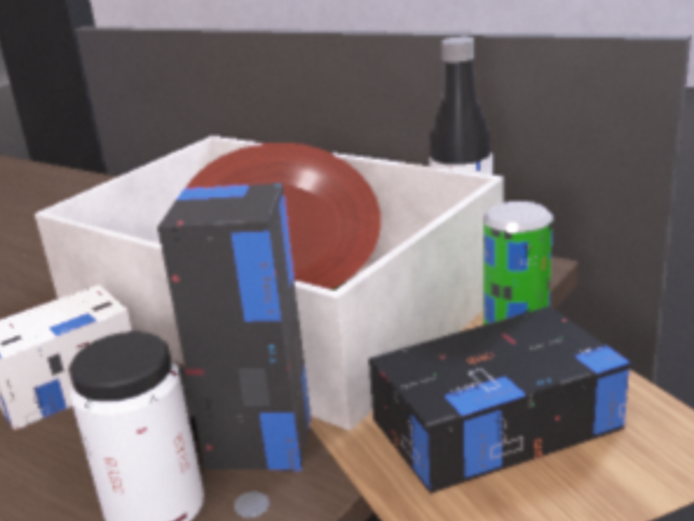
<question>Can you tell how far the can at (516, 259) is from the camera?</question>
<answer>0.658 m</answer>
<question>distance from camera to the box at (237, 325)?</question>
<answer>0.556 m</answer>
<question>Give me the depth of pixel (465, 388).</question>
<answer>0.586 m</answer>
<question>Which lies at the greater depth: pixel (226, 181) or pixel (221, 432)?</question>
<answer>Pixel (226, 181)</answer>
